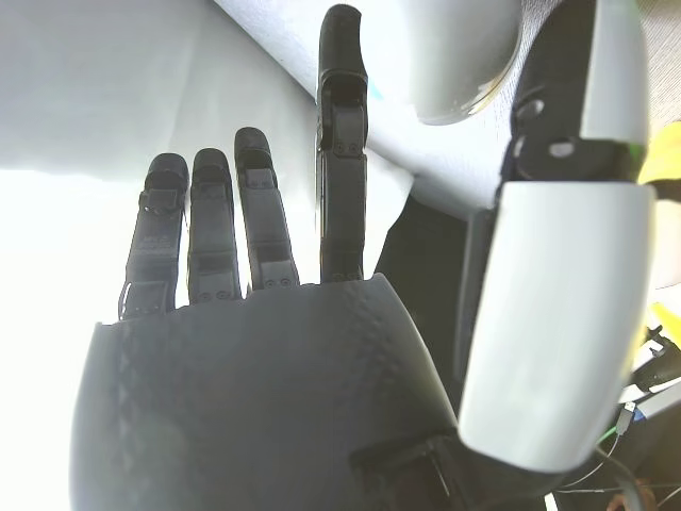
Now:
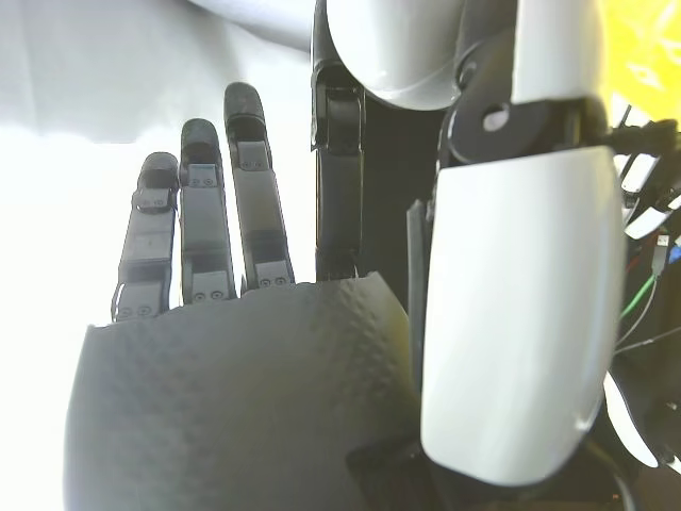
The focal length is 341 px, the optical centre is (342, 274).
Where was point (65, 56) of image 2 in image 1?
[192, 141]
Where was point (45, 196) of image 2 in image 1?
[115, 255]
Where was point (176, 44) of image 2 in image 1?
[287, 147]
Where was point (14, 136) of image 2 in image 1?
[113, 199]
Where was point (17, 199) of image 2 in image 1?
[88, 253]
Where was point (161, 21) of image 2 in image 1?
[284, 127]
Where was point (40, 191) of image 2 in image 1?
[113, 249]
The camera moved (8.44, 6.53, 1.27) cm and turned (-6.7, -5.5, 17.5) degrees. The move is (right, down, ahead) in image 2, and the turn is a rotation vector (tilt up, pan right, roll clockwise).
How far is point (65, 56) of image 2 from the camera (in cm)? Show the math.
Same point in image 1: (192, 141)
Lens distortion: too large to triangulate
Estimated depth ~ 22.4 cm
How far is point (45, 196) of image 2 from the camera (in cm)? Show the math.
Same point in image 1: (115, 255)
Lens distortion: too large to triangulate
Estimated depth ~ 25.2 cm
